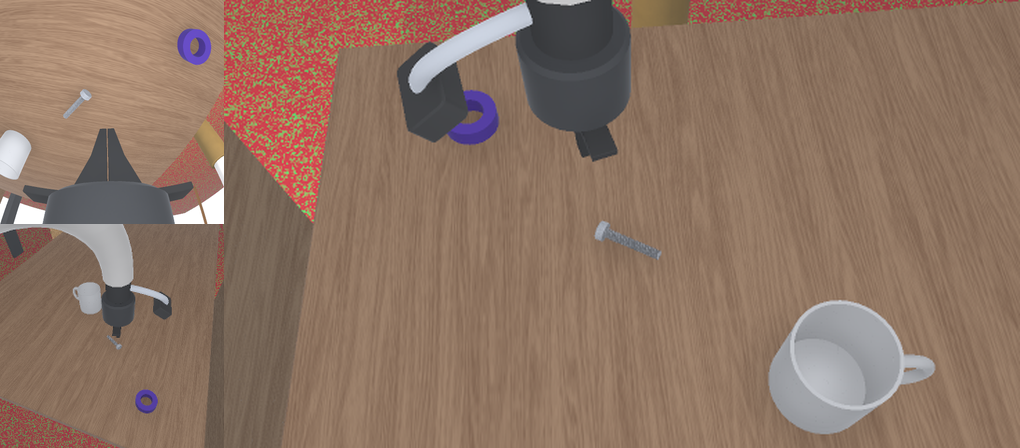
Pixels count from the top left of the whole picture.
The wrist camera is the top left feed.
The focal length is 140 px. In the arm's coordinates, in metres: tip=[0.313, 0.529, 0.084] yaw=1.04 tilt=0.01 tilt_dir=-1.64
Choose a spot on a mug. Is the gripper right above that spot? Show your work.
Mug: at (10, 154)
Going straight down, the gripper lands at: (106, 90)
Error right in the image ≈ -0.205 m
Error up in the image ≈ -0.102 m
Image right, in the arm's axes = (cos(yaw), sin(yaw)) = (cos(1.04), sin(1.04)) = (0.506, 0.862)
Image up, in the arm's axes = (-sin(yaw), cos(yaw)) = (-0.862, 0.506)
Move = error right * image right + error up * image up = -0.205 * (0.506, 0.862) + (-0.102) * (-0.862, 0.506) = (-0.016, -0.228) m
Target = tip + move = (0.313, 0.529) + (-0.016, -0.228) = (0.297, 0.301) m
Length of the move = sqrt((-0.016)^2 + (-0.228)^2) = 0.229 m
Lined up (within 0.02 m)? 0.229 >= 0.02, so no
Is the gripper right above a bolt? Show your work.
Bolt: at (84, 96)
Going straight down, the gripper lands at: (106, 90)
Error right in the image ≈ -0.035 m
Error up in the image ≈ 0.000 m
Image right, in the arm's axes = (cos(yaw), sin(yaw)) = (cos(1.04), sin(1.04)) = (0.506, 0.862)
Image up, in the arm's axes = (-sin(yaw), cos(yaw)) = (-0.862, 0.506)
Move = error right * image right + error up * image up = -0.035 * (0.506, 0.862) + 0.000 * (-0.862, 0.506) = (-0.018, -0.030) m
Target = tip + move = (0.313, 0.529) + (-0.018, -0.030) = (0.295, 0.499) m
Length of the move = sqrt((-0.018)^2 + (-0.030)^2) = 0.035 m
Lined up (within 0.02 m)? 0.035 >= 0.02, so no
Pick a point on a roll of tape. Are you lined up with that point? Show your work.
Roll of tape: at (202, 48)
Going straight down, the gripper lands at: (106, 90)
Error right in the image ≈ 0.161 m
Error up in the image ≈ 0.086 m
Image right, in the arm's axes = (cos(yaw), sin(yaw)) = (cos(1.04), sin(1.04)) = (0.506, 0.862)
Image up, in the arm's axes = (-sin(yaw), cos(yaw)) = (-0.862, 0.506)
Move = error right * image right + error up * image up = 0.161 * (0.506, 0.862) + 0.086 * (-0.862, 0.506) = (0.007, 0.182) m
Target = tip + move = (0.313, 0.529) + (0.007, 0.182) = (0.320, 0.711) m
Length of the move = sqrt(0.007^2 + 0.182^2) = 0.182 m
Lined up (within 0.02 m)? 0.182 >= 0.02, so no
